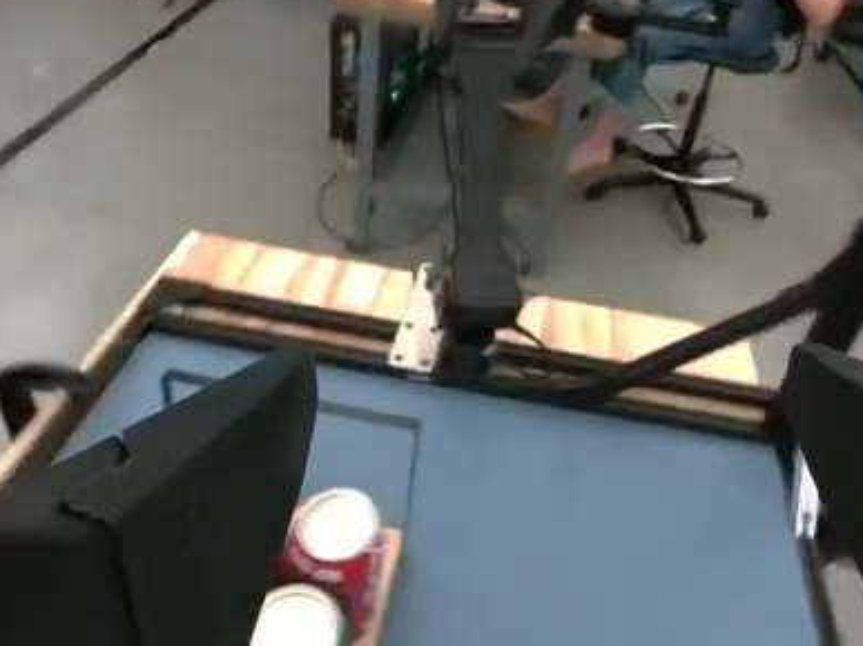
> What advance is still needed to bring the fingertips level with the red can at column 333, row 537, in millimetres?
Still 256 millimetres.
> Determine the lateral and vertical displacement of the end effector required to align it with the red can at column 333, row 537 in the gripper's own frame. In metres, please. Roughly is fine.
You'd move 0.10 metres to the left and 0.26 metres down.
